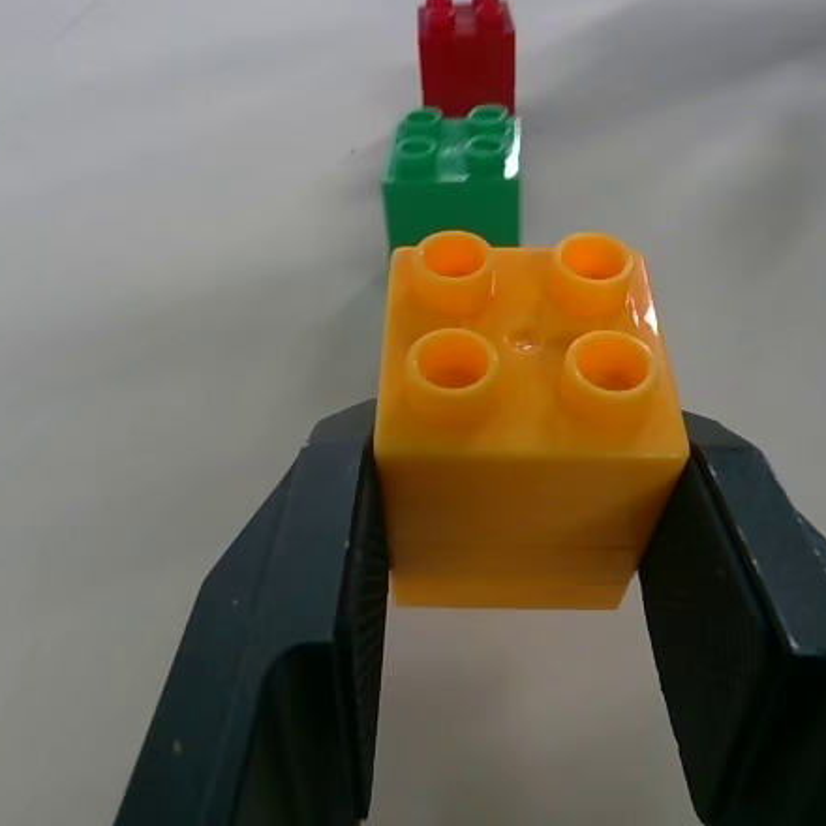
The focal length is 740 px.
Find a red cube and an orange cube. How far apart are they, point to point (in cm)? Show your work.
Red cube: pixel (466, 38), depth ≈ 24.3 cm
Orange cube: pixel (534, 449), depth ≈ 7.5 cm
Gap across the image ≈ 11.9 cm
Depth gap = 24.3 - 7.5 = 16.8 cm
Distance = √(gap across the image² + depth gap²) = √(11.9² + 16.8²) = 20.6 cm
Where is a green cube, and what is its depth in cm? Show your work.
Position in the image: (453, 168)
Opposite edges: (383, 179), (518, 174)
Apparent span = √((518 - 383)² + (179 - 174)²) = 135 px
True span ≈ 3.4 cm
Distance = focal length × true span / apparent span = 740 × 3.4 / 135 = 18.6 cm
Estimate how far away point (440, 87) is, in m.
0.253
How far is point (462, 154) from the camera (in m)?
0.194
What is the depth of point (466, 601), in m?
0.094
